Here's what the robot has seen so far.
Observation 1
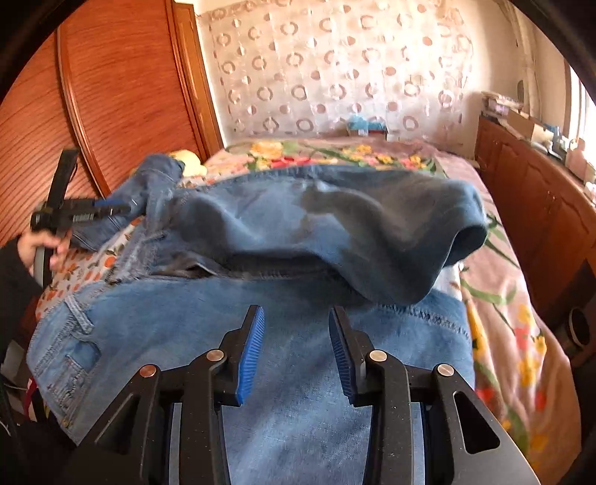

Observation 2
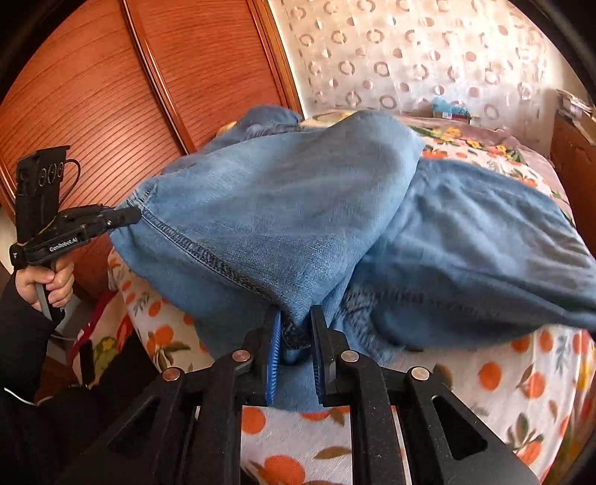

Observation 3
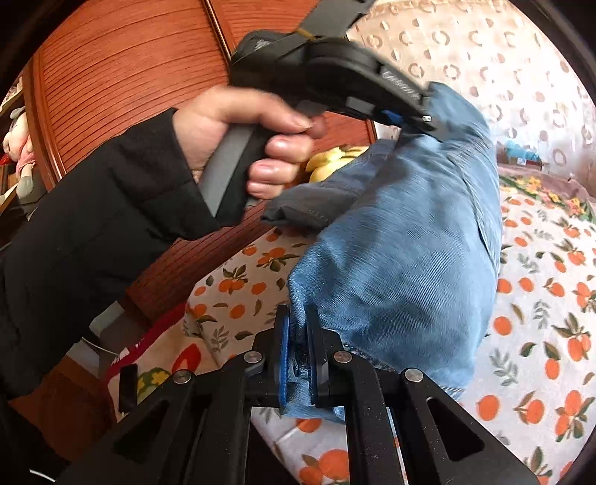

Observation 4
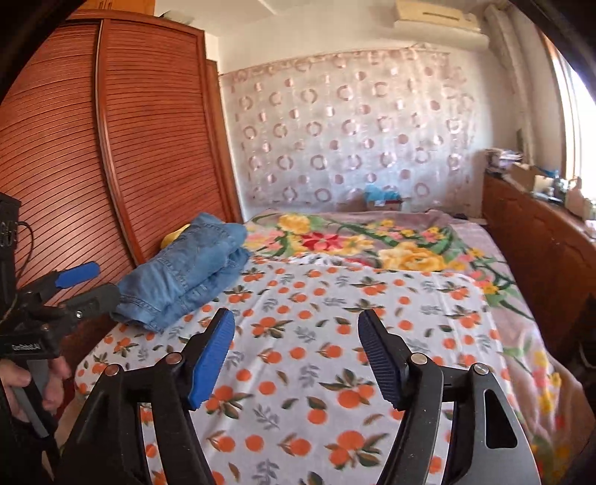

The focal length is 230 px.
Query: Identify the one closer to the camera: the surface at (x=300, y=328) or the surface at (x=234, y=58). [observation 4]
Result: Checking the surface at (x=300, y=328) against the surface at (x=234, y=58), the one with less depth is the surface at (x=300, y=328).
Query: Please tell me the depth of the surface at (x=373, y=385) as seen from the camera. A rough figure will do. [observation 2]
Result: The camera is separated from the surface at (x=373, y=385) by 0.06 m.
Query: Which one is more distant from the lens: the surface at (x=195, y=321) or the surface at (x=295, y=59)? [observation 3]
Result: Out of the surface at (x=195, y=321) and the surface at (x=295, y=59), the one further from the camera is the surface at (x=195, y=321).
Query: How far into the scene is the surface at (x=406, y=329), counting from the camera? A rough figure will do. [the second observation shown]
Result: The distance between the camera and the surface at (x=406, y=329) comes out to 0.15 m.
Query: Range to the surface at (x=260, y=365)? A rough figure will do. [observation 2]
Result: The distance between the camera and the surface at (x=260, y=365) comes out to 0.07 m.
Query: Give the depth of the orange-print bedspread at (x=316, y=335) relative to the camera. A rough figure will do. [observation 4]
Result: Measured from the camera, the orange-print bedspread at (x=316, y=335) is 0.34 m away.
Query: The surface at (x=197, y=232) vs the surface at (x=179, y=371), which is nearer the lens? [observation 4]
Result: Comparing how far the surface at (x=197, y=232) and the surface at (x=179, y=371) are from the camera, the nearer is the surface at (x=179, y=371).
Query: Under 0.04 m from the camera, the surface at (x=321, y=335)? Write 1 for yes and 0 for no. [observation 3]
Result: 0
